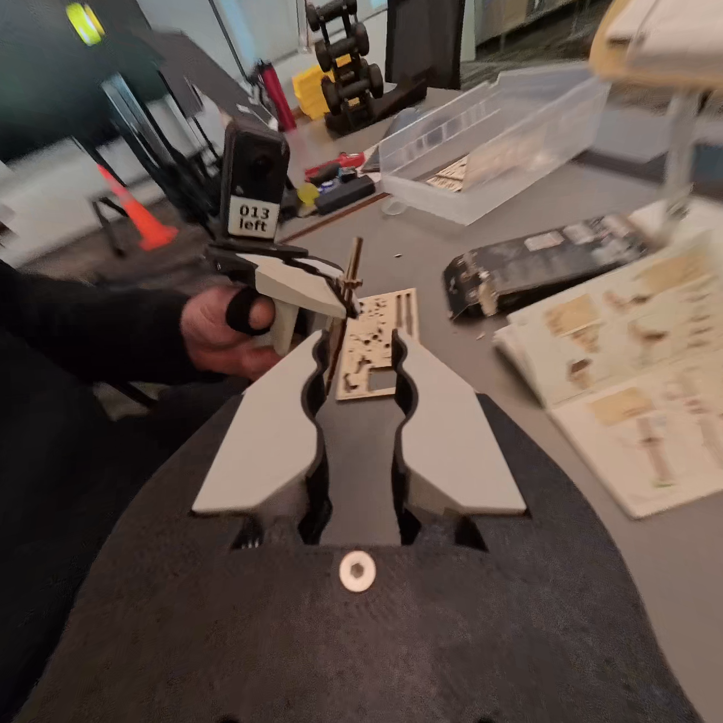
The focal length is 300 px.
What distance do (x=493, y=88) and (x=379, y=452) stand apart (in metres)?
0.70

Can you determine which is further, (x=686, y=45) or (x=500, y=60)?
(x=500, y=60)

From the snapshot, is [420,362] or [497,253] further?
[497,253]

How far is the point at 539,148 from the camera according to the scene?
0.44m

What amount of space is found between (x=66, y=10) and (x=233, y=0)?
1974mm

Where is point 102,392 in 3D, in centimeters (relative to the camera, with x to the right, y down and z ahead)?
(-137.9, 16.5, 161.5)

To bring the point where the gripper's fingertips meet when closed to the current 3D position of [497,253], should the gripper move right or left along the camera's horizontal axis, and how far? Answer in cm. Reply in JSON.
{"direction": "right", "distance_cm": 16.1}

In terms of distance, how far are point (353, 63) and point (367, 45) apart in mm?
72

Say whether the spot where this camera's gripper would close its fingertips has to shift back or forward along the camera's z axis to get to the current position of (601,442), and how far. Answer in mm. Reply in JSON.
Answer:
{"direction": "forward", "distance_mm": 77}

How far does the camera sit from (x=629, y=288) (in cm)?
25.1

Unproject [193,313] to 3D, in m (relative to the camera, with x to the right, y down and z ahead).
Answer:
(-0.140, -0.040, 0.254)

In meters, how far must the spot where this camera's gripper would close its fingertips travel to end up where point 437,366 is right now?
0.06

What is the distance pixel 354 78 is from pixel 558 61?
326.3 cm

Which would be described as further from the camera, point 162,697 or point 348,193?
point 348,193

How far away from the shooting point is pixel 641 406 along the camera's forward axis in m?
0.23

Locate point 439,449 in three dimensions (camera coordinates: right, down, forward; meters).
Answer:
(0.019, 0.022, 0.075)

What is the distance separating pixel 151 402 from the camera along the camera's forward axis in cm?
83.2

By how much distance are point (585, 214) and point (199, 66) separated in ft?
3.13

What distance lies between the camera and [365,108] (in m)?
0.98

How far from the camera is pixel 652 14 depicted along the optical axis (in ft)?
0.78

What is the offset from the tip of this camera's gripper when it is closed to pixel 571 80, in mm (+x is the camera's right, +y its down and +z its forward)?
(328, -426, 322)

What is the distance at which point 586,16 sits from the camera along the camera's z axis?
136.12 inches

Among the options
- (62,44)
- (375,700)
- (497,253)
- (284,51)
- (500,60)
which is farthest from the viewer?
(284,51)

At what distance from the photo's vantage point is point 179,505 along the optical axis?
0.205 ft

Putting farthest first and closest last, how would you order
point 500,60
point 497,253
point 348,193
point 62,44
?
point 500,60, point 62,44, point 348,193, point 497,253

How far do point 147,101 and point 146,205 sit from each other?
6.205 ft

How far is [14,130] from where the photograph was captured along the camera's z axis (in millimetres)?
2489
